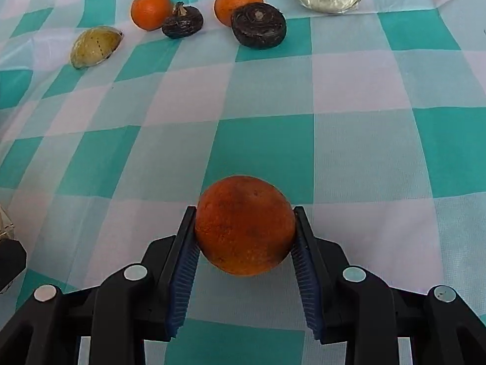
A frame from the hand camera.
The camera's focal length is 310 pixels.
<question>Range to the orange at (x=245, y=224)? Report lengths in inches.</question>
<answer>approx. 3.8 in</answer>
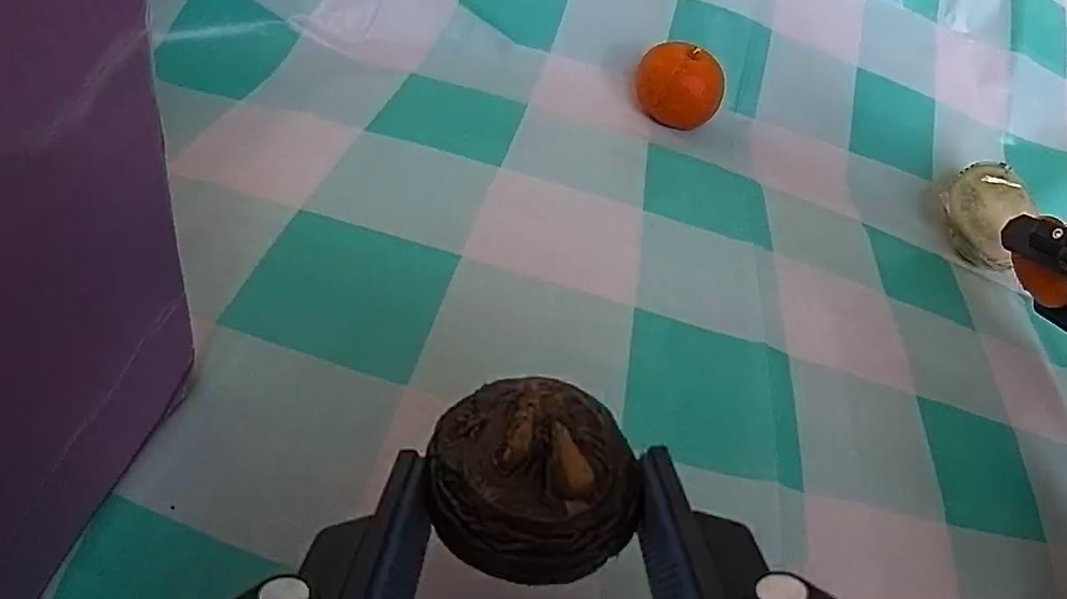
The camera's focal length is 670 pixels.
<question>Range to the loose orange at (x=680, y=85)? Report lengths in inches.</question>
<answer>approx. 11.7 in</answer>
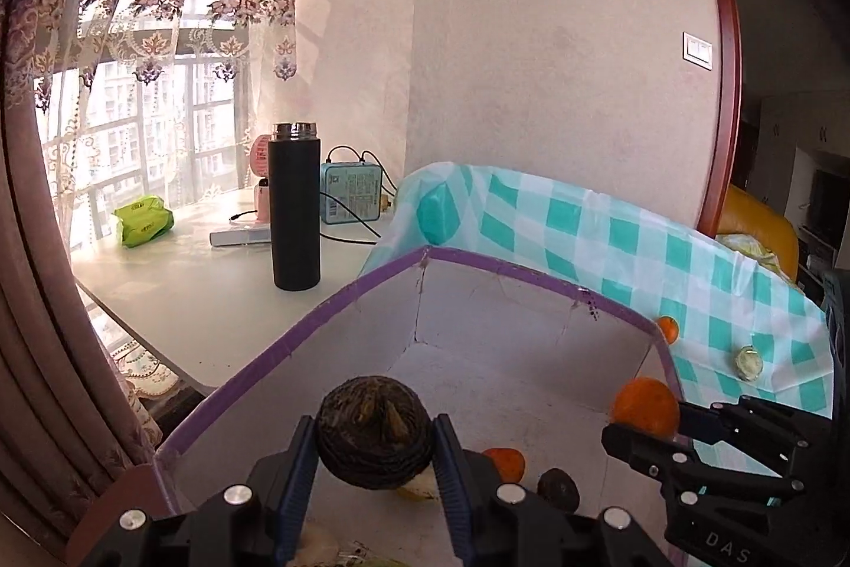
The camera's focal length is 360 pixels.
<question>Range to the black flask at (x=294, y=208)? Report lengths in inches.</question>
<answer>approx. 16.4 in</answer>
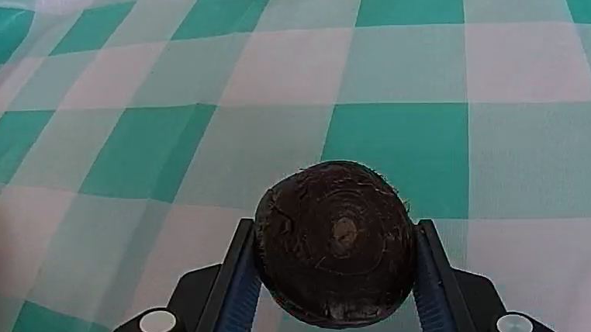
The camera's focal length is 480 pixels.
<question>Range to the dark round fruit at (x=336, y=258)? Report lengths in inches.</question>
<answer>approx. 4.2 in</answer>
